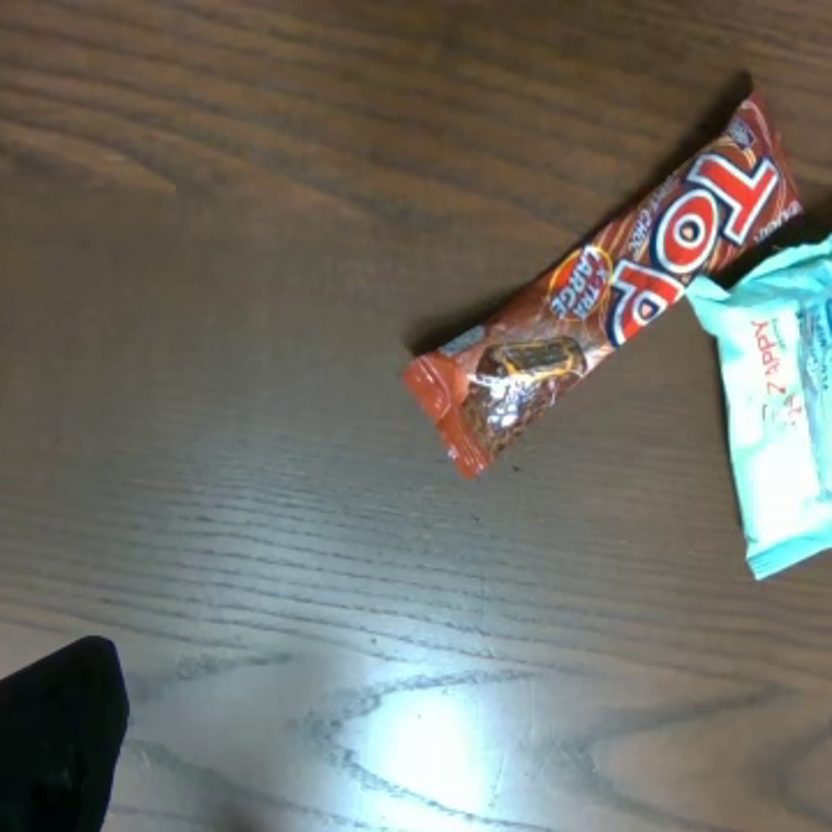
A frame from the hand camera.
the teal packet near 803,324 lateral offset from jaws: 12.1 centimetres to the right
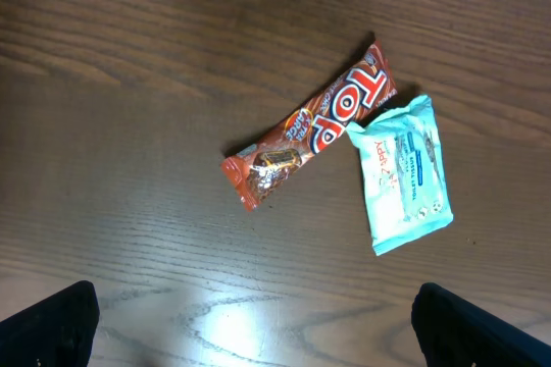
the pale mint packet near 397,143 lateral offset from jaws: 12.1 centimetres to the right
